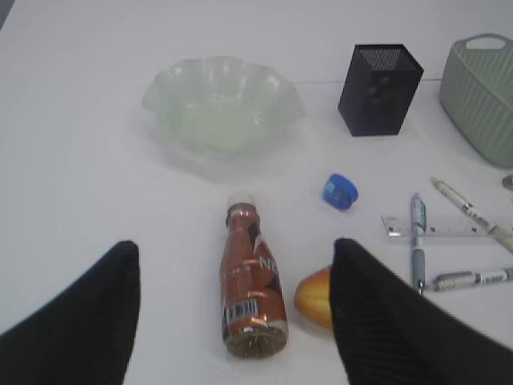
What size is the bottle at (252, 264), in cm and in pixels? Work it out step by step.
Actual size ~ 16.6 cm
Opposite edges: (249, 194), (256, 358)
Apparent size = sqrt((256 - 249)**2 + (358 - 194)**2) = 164 px
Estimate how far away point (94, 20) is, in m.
0.82
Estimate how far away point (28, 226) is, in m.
0.48
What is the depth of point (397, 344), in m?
0.08
